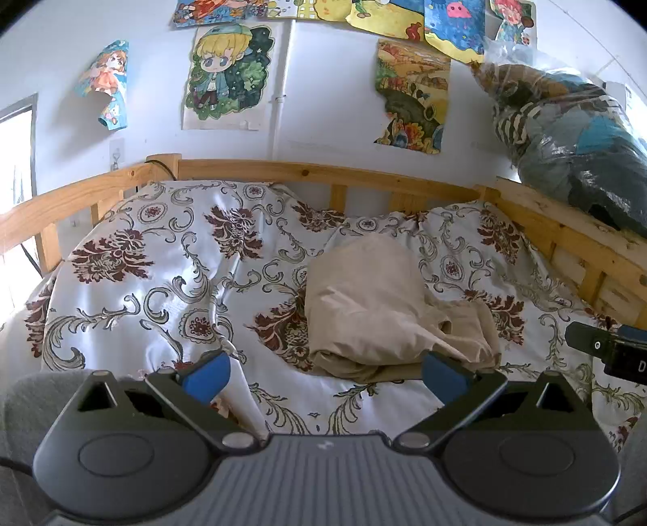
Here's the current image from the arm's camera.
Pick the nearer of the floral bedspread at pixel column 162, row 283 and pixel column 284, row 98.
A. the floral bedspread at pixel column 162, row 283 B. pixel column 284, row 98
A.
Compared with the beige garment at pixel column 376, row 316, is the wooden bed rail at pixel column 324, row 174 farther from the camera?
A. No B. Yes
B.
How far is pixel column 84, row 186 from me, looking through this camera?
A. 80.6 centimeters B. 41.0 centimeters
B.
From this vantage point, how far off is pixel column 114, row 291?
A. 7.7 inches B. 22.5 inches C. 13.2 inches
C.
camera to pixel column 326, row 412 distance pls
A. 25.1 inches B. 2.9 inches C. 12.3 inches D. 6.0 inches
C.
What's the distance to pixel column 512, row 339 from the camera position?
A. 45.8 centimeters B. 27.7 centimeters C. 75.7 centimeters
A.
